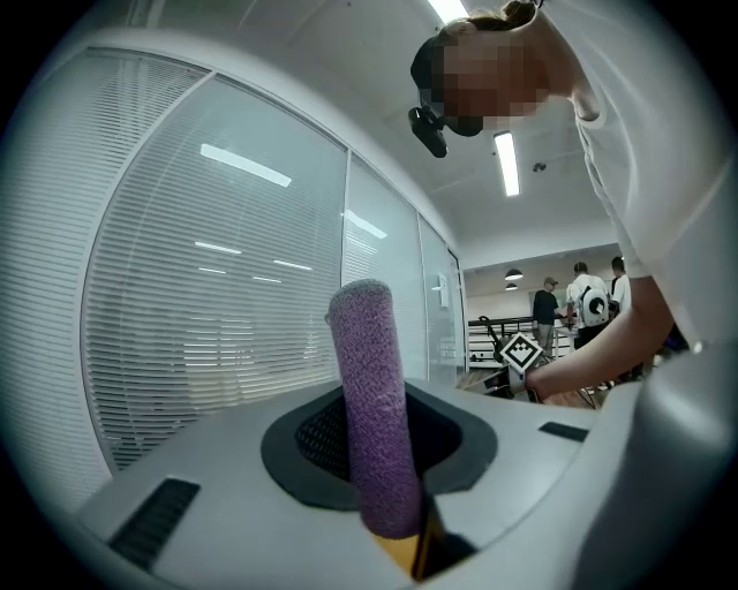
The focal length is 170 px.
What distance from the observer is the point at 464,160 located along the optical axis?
2255 mm

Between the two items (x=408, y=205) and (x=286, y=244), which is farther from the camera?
(x=408, y=205)

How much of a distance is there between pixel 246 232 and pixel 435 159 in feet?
9.830

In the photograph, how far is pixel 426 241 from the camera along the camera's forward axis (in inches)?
81.04

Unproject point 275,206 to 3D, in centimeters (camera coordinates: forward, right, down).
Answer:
(70.5, -45.6, -40.2)

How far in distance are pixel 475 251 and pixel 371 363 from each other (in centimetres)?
402.5

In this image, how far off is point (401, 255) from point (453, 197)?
8.684 feet

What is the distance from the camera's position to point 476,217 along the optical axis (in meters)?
3.330

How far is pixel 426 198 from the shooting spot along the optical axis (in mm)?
2346

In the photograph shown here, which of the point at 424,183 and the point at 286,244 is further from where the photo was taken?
the point at 424,183

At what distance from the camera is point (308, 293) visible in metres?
0.805

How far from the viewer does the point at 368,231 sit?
121.1 cm

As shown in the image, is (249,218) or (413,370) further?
(413,370)

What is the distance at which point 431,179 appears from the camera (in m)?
2.736

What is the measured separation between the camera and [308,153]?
2.836 feet

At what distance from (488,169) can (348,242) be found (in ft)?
10.148

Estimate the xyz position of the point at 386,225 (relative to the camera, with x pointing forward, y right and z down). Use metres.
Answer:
(1.416, 0.121, -0.570)

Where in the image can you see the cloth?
[376, 415]
